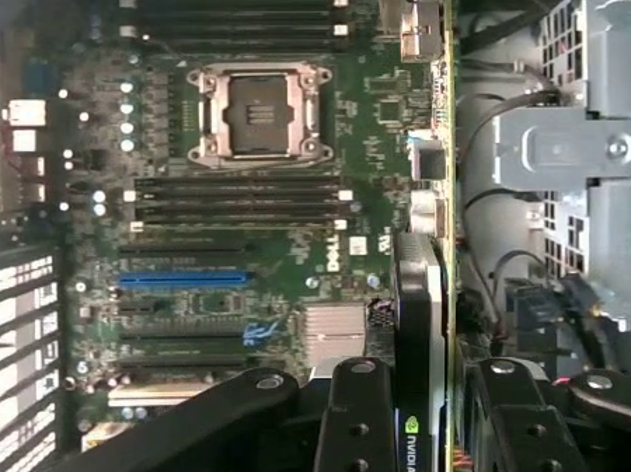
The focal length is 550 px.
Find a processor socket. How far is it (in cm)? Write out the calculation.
Location: (261, 108)
Opposite edges: (200, 115), (319, 113)
Apparent span = √((319 - 200)² + (115 - 113)²) = 119 px
Actual span ≈ 8.4 cm
Distance = focal length · actual span / apparent span = 550 · 8.4 / 119 = 38.8 cm
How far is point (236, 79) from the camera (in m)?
0.392
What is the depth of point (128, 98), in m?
0.392
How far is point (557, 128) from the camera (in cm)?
32.0
